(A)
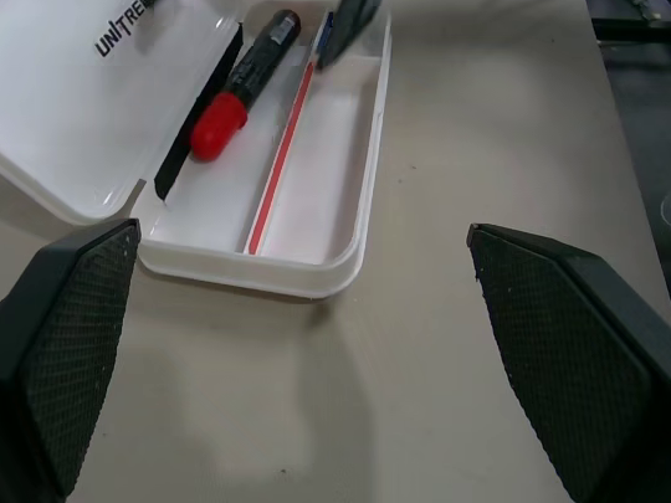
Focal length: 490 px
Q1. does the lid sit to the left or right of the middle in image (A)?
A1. Left

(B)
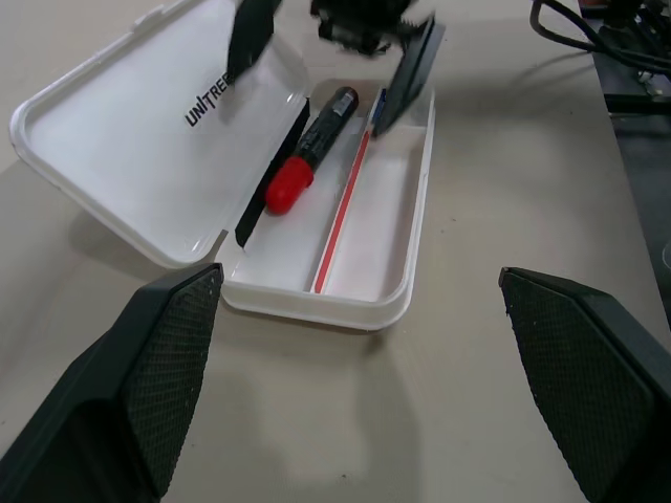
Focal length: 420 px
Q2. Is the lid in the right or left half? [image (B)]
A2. Left

